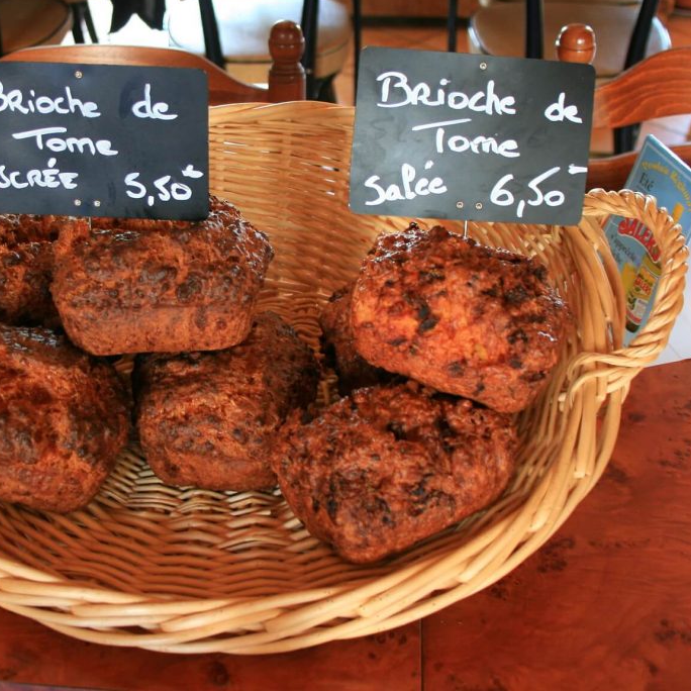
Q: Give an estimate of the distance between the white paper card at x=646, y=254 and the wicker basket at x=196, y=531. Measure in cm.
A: The direct distance between the white paper card at x=646, y=254 and the wicker basket at x=196, y=531 works out to 40.8 cm.
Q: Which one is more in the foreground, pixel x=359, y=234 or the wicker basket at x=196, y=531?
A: Between pixel x=359, y=234 and the wicker basket at x=196, y=531, the lens is nearest to the wicker basket at x=196, y=531.
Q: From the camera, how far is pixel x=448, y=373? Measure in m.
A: The depth of pixel x=448, y=373 is 0.902 m.
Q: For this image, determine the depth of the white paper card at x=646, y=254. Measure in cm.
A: The depth of the white paper card at x=646, y=254 is 106.1 cm.
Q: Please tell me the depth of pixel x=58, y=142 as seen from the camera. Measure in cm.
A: Pixel x=58, y=142 sits 96.4 cm from the camera.
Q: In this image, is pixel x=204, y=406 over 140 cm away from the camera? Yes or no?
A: no
